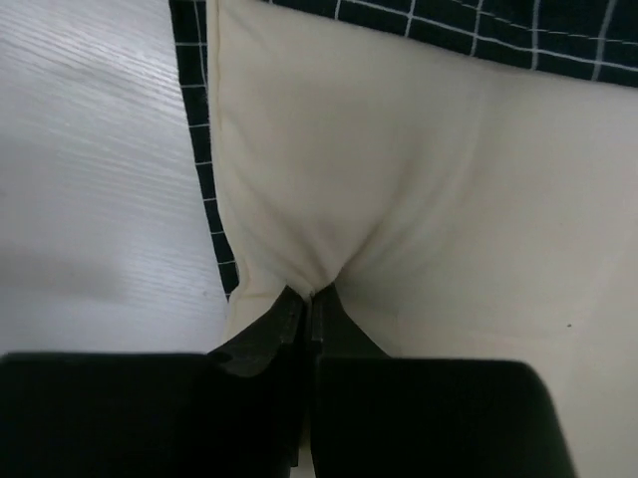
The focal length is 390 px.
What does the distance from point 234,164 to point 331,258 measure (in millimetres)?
55

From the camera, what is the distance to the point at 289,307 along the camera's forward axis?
0.358 ft

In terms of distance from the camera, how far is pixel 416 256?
17.6cm

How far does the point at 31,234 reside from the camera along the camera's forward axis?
182mm

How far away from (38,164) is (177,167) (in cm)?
5.9

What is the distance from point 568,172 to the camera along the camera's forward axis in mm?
173

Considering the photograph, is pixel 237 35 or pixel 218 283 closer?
pixel 237 35

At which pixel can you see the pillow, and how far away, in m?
(419, 179), 0.165 m

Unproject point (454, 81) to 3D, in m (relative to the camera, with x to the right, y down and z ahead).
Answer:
(0.052, -0.062, 0.156)

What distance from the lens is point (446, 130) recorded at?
16.0cm

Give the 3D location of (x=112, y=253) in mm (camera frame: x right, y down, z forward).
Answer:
(-104, 8, 191)

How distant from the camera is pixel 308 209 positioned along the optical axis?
6.33 inches

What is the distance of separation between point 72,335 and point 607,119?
10.81 inches

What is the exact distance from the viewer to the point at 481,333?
200 millimetres

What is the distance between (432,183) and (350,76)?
5.5 cm

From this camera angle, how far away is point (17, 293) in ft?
0.621

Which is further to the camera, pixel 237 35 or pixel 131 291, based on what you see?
pixel 131 291
